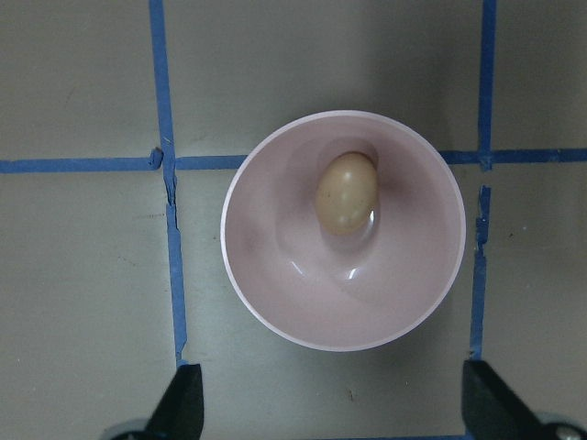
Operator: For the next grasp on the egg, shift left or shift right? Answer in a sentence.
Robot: For the egg, it's right.
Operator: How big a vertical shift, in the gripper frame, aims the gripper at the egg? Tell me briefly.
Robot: Around 57 millimeters up, I think.
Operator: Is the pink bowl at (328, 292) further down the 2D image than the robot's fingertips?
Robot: No.
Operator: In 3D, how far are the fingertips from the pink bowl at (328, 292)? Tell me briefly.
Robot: approx 156 millimeters
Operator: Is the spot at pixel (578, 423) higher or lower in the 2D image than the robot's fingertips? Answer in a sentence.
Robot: In the 2D image, the spot at pixel (578, 423) appears lower than the robot's fingertips.
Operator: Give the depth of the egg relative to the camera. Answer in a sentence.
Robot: Its depth is about 283 millimeters.
